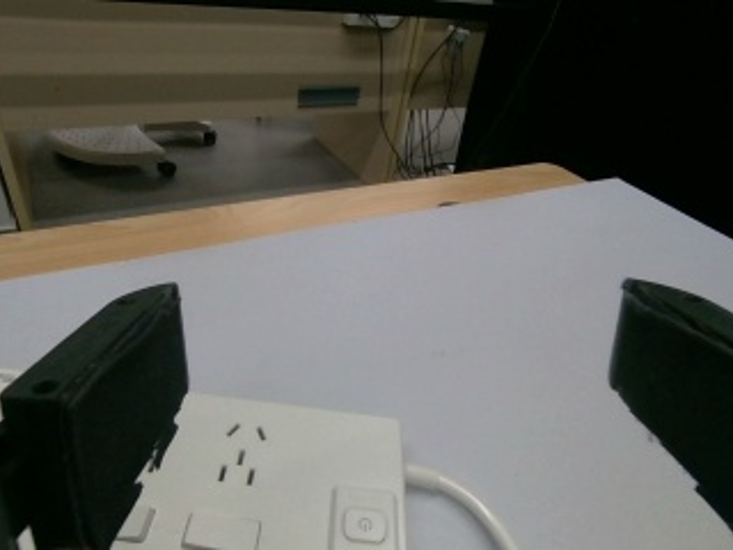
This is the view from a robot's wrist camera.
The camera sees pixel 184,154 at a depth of 6.2 feet.
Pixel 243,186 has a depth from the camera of 5.7 feet.
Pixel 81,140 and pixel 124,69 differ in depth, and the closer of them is pixel 124,69.
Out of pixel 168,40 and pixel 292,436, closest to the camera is pixel 292,436.
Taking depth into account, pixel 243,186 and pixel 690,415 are 5.7 feet apart.
